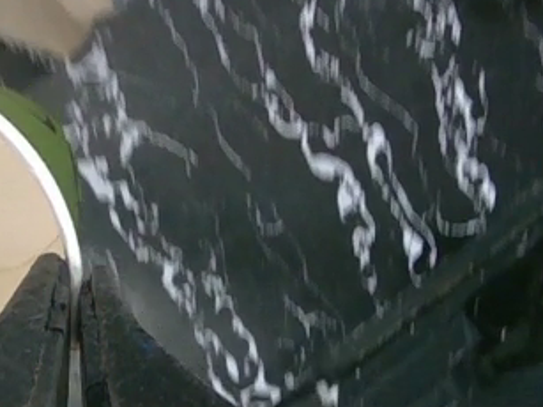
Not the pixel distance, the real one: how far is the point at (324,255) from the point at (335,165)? 6.2 centimeters
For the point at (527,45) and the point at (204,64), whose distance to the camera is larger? The point at (527,45)
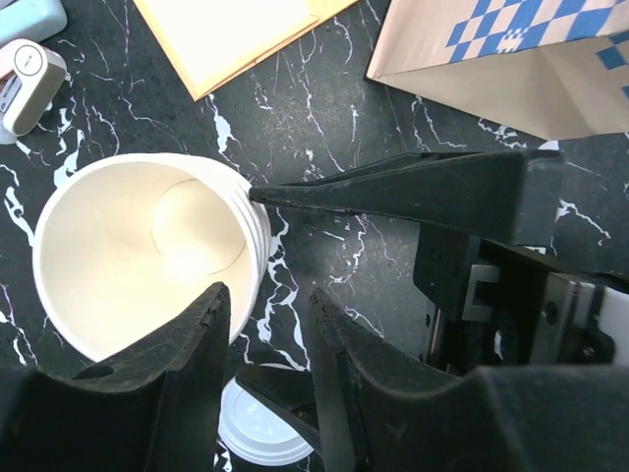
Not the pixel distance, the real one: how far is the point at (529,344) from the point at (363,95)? 23.3 centimeters
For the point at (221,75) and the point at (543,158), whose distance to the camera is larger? The point at (221,75)
